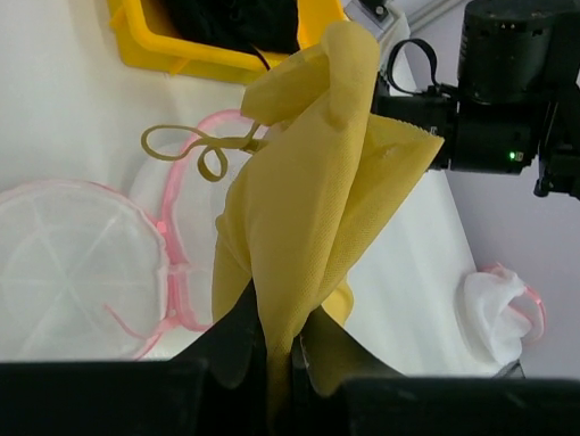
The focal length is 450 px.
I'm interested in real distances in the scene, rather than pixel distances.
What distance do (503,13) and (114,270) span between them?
0.335 metres

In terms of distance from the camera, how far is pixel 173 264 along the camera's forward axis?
14.77 inches

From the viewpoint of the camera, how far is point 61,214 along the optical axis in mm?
349

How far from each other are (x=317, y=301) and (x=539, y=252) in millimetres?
885

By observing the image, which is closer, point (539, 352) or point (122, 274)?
point (122, 274)

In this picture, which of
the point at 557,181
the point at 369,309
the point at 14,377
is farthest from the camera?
the point at 369,309

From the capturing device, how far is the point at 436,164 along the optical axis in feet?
1.100

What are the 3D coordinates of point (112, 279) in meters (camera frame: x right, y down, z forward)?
(-0.149, 0.051, 0.365)

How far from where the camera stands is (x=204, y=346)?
8.4cm

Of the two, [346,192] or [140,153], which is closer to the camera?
[346,192]

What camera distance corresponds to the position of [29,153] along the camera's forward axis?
1.147 ft

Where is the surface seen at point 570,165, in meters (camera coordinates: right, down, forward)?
(0.177, -0.033, 0.283)

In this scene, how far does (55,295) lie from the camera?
0.329 metres

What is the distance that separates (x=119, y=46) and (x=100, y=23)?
0.094ft

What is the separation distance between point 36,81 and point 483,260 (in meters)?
0.842

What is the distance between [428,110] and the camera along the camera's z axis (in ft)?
1.065

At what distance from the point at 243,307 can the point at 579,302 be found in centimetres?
89.7

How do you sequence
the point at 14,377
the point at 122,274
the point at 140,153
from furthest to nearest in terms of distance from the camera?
the point at 140,153
the point at 122,274
the point at 14,377

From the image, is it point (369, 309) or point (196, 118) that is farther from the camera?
point (369, 309)

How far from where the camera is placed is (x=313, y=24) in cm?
69.4

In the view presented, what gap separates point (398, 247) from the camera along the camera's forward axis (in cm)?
70.5

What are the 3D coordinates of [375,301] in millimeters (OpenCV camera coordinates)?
(119, 116, 618)

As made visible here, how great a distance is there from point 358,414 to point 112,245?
37.5 cm
